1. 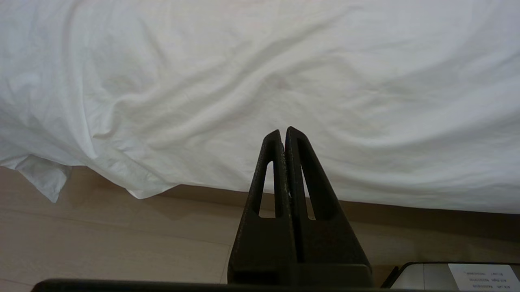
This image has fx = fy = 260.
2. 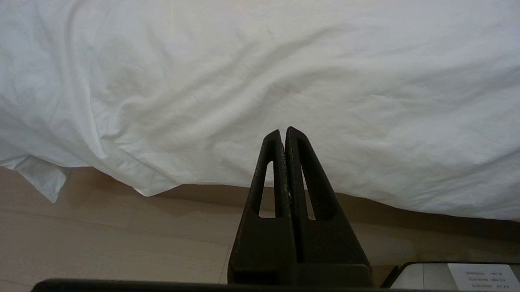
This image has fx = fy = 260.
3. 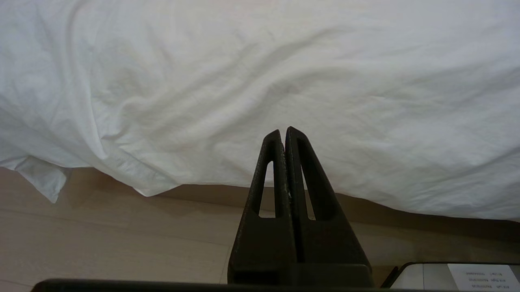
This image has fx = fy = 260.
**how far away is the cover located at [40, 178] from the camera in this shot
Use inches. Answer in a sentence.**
The estimated depth of the cover located at [40, 178] from the camera is 28.2 inches.

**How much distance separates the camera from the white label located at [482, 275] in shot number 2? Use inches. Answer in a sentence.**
The white label located at [482, 275] in shot number 2 lies at roughly 21.0 inches from the camera.

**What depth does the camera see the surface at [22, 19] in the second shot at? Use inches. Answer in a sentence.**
In camera coordinates, the surface at [22, 19] in the second shot has a depth of 18.3 inches.

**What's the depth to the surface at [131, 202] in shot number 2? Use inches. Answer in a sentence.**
The z-distance from the camera to the surface at [131, 202] in shot number 2 is 34.9 inches.

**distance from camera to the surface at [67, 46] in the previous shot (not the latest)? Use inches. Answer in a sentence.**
The surface at [67, 46] in the previous shot (not the latest) is at a depth of 17.5 inches.

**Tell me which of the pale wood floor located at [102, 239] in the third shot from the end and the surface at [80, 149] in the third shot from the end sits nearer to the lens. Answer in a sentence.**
Between the pale wood floor located at [102, 239] in the third shot from the end and the surface at [80, 149] in the third shot from the end, the lens is nearest to the surface at [80, 149] in the third shot from the end.

